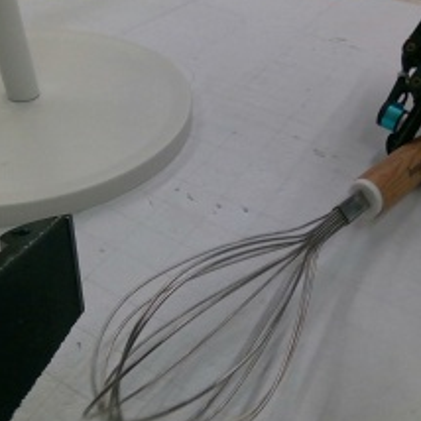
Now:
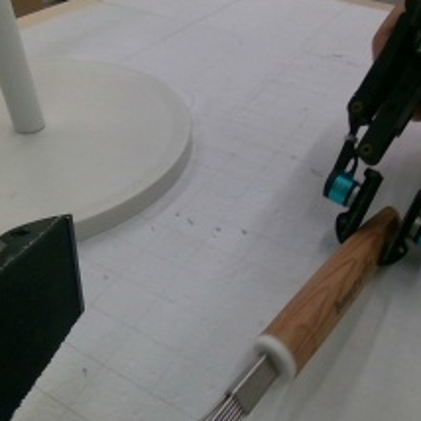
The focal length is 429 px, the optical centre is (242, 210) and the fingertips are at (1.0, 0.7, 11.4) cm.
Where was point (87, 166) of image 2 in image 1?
[83, 137]
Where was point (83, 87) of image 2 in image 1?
[80, 58]
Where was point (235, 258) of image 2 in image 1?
[236, 235]
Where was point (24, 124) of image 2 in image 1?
[18, 93]
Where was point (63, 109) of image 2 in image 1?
[59, 79]
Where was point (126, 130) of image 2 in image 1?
[125, 103]
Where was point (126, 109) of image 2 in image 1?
[125, 81]
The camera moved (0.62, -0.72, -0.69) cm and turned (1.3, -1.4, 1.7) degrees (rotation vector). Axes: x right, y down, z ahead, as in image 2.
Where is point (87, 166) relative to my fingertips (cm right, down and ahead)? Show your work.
Same point in image 1: (83, 137)
Lens distortion: small
Without the rotation = (83, 137) rotated by (-1.3, 1.4, -1.7) degrees = (93, 152)
Disparity in y = 152 − 166 = -14 px
Pixels from centre = 152 − 210 = -58 px
Depth = (focal length × move down − pixels from centre × move ahead) / disparity = (429 × (-0.72) − (-58) × (-0.69)) / (-14) = (-308.88 − 40.02) / (-14) = -348.9 / (-14) = 24.9 cm
Right of the camera = (x − centre x) × depth / focal length = (87 − 242) × 24.9 / 429 = -9.0 cm
Down from the camera = (y − centre y) × depth / focal length = (166 − 210) × 24.9 / 429 = -2.6 cm
Offset = (right, down, depth) − fingertips = (-9.0, -2.6, 24.9) − (1.0, 0.7, 11.4) = (-10.0, -3.3, 13.5) cm
Between the fingers? no
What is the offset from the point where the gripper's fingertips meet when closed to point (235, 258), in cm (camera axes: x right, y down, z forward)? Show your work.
Same point in image 1: (236, 235)
Lens distortion: small
Without the rotation = (236, 235) rotated by (-1.3, 1.4, -1.7) degrees = (247, 245)
Disparity in y = 245 − 258 = -13 px
Pixels from centre = 245 − 210 = 35 px
Depth = (focal length × move down − pixels from centre × move ahead) / disparity = (429 × (-0.72) − 35 × (-0.69)) / (-13) = (-308.88 − (-24.15)) / (-13) = -284.73 / (-13) = 21.9 cm
Right of the camera = (x − centre x) × depth / focal length = (235 − 242) × 21.9 / 429 = -0.4 cm
Down from the camera = (y − centre y) × depth / focal length = (258 − 210) × 21.9 / 429 = 2.5 cm
Offset = (right, down, depth) − fingertips = (-0.4, 2.5, 21.9) − (1.0, 0.7, 11.4) = (-1.4, 1.8, 10.5) cm
Between the fingers? no
